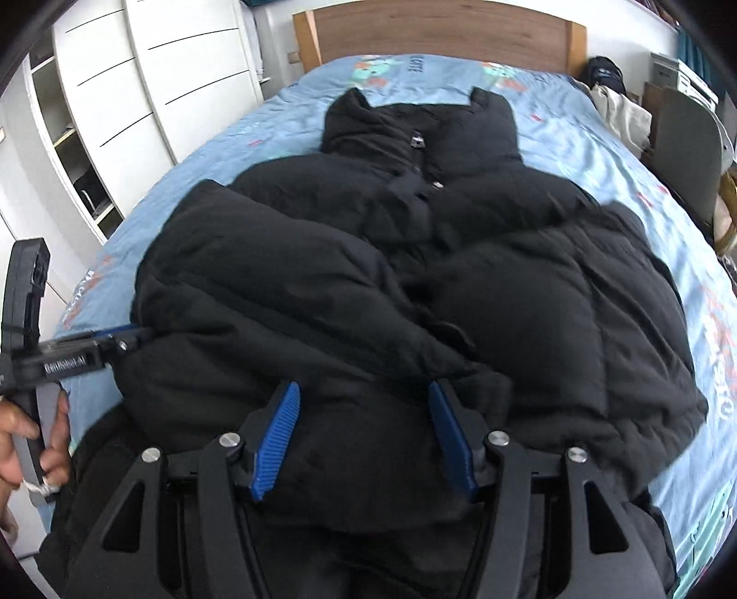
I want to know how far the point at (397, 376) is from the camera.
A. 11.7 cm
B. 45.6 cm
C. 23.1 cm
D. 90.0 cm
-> A
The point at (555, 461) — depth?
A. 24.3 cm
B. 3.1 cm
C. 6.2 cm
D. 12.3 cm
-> C
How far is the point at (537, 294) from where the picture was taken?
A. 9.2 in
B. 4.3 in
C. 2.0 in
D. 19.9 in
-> B
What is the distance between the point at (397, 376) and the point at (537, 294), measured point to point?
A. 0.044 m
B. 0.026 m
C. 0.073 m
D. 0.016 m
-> C
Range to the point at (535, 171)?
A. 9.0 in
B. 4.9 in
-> A
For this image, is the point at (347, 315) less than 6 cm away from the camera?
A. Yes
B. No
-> B
